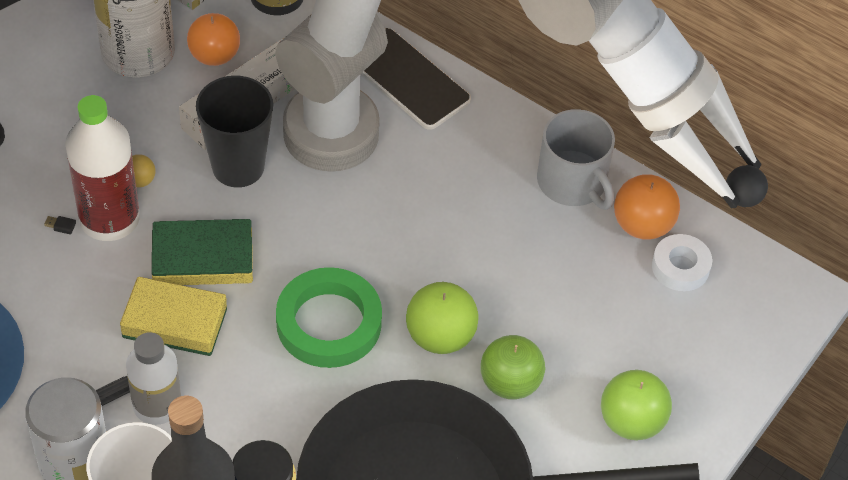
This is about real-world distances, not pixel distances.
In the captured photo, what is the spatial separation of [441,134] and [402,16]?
51.0cm

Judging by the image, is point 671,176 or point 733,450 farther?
point 671,176

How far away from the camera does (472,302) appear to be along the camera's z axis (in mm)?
1987

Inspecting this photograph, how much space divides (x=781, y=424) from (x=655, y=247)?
0.753m

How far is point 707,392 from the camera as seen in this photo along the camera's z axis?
6.570 feet

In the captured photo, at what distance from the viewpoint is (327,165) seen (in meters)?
2.142

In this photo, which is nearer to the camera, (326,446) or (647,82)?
(647,82)

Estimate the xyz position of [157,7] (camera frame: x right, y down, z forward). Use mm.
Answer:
(-307, -268, 2142)

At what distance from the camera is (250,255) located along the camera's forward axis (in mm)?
2049

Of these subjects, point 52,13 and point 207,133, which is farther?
point 52,13

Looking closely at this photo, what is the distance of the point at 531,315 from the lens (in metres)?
2.051

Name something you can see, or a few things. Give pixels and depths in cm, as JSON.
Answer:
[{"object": "mug", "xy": [577, 159], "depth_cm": 217.7}, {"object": "bottle", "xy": [102, 172], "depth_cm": 198.4}]

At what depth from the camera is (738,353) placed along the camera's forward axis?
6.671 feet

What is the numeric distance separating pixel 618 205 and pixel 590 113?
0.379ft

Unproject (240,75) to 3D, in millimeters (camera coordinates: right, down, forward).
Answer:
(-215, -193, 2180)

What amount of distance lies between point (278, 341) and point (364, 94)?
1.106ft

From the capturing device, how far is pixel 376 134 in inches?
84.85

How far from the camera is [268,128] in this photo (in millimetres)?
2074
